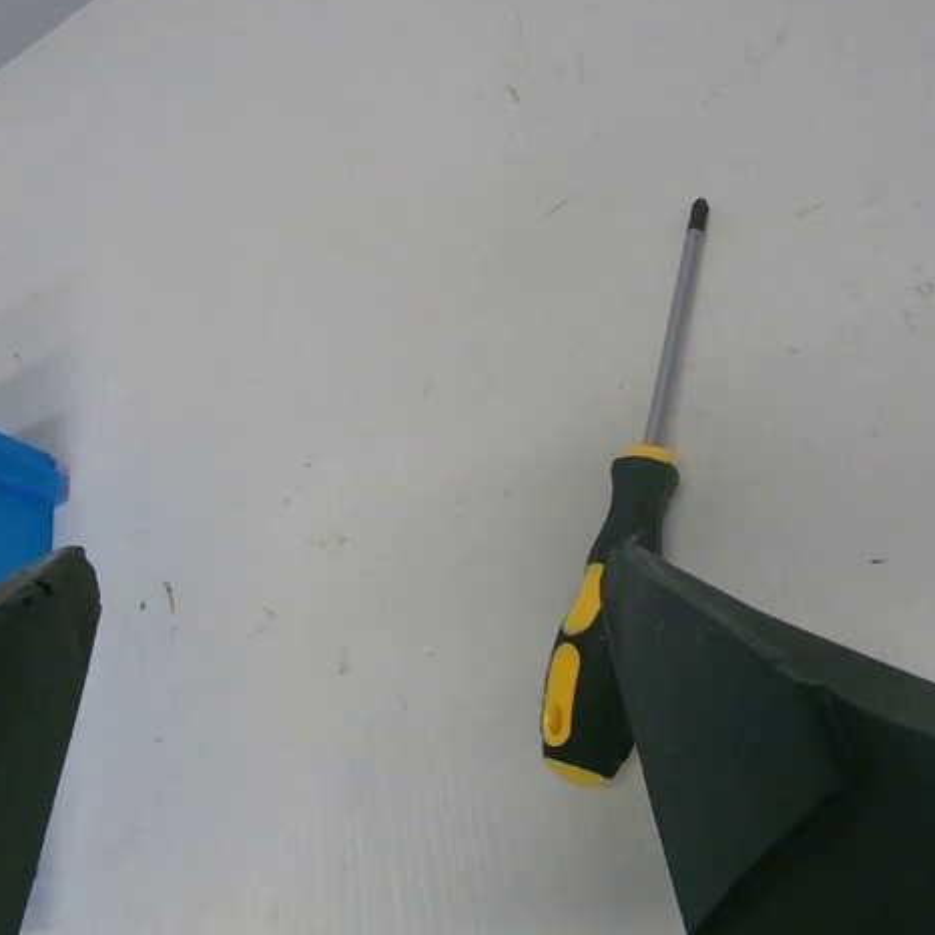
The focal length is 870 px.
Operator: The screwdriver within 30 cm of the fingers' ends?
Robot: Yes.
